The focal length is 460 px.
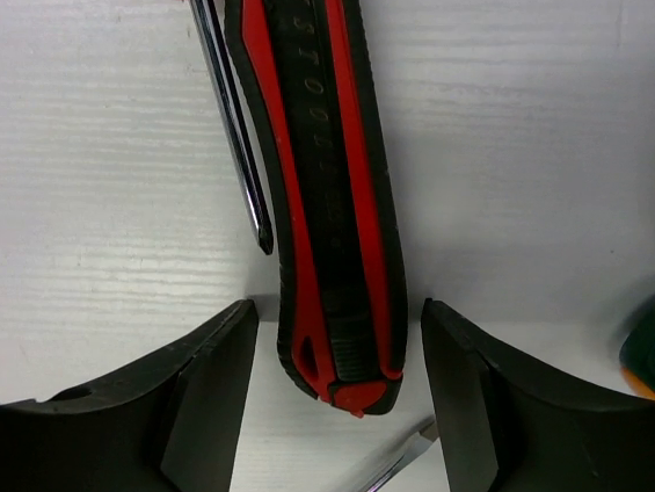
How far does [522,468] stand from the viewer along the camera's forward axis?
64 millimetres

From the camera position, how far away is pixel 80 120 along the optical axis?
0.13 m

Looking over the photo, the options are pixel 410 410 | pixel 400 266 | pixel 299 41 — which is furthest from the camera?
pixel 410 410

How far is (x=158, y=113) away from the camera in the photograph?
12.6cm

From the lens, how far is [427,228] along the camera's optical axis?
0.450ft

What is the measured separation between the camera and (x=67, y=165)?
0.436ft

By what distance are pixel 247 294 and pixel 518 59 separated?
0.10 metres

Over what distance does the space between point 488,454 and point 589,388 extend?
0.02 m

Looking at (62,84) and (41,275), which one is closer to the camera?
(62,84)

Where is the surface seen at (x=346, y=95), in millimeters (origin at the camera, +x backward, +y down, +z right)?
(-112, -37, 5)

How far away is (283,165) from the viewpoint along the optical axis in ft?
0.39

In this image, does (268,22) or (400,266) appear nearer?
(268,22)

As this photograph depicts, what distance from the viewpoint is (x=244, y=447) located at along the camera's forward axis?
0.17m

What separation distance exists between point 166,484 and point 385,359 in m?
0.08

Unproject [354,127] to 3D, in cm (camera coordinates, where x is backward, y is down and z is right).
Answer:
(-11.4, -3.0, 0.7)

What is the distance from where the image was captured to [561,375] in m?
0.08

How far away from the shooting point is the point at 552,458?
0.06m

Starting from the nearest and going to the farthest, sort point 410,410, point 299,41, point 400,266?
point 299,41 < point 400,266 < point 410,410

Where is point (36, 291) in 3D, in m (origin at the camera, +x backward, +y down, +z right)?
(-0.150, 0.015, -0.095)

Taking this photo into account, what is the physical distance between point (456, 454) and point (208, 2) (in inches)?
4.77

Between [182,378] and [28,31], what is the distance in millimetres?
101

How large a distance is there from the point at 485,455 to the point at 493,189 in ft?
0.25
